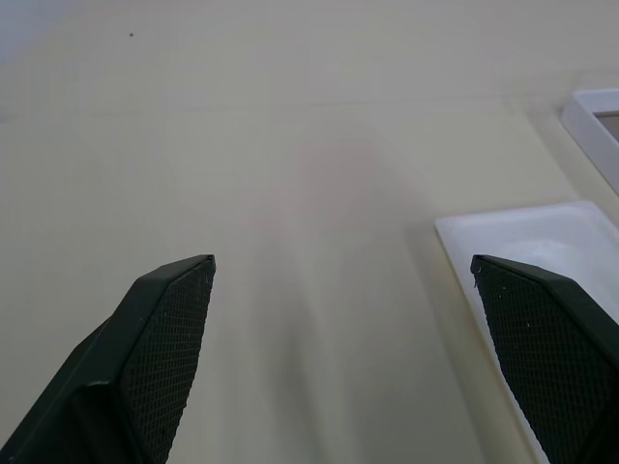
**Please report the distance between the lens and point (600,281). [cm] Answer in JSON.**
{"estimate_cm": 17.1}

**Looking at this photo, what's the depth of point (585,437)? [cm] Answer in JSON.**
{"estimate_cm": 6.1}

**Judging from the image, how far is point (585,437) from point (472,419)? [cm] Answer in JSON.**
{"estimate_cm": 8.2}

